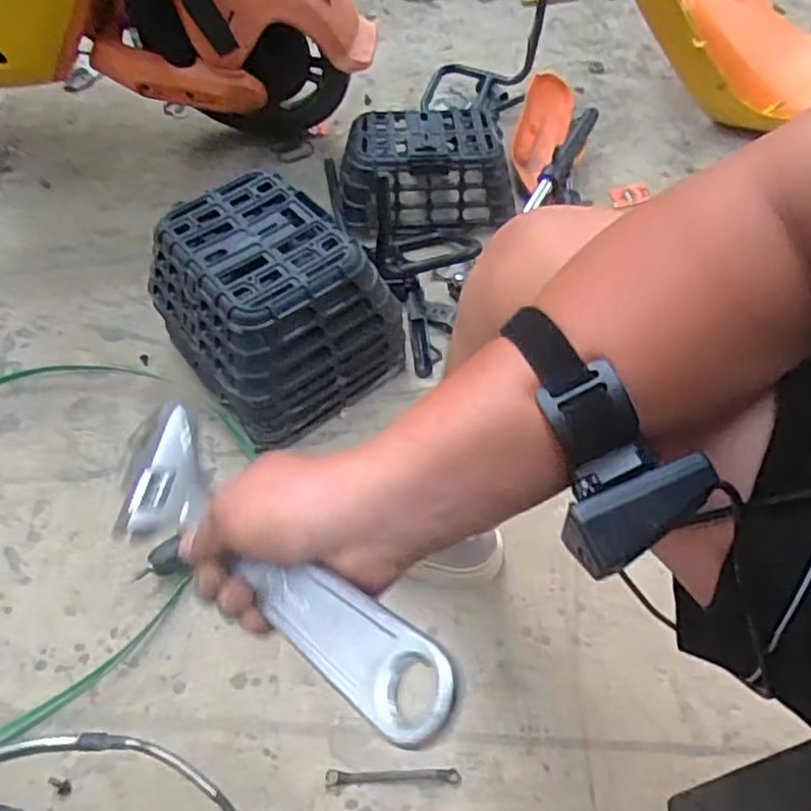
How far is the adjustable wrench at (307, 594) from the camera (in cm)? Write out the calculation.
Edge pixels: (129, 444), (439, 733)
Real span across the view ≈ 23.1 cm
Apparent span = sqrt((439 - 129)^2 + (733 - 444)^2) = 424 px
Focal length ≈ 680 px
Depth = focal length * real span / apparent span = 680 * 23.1 / 424 = 37.0 cm
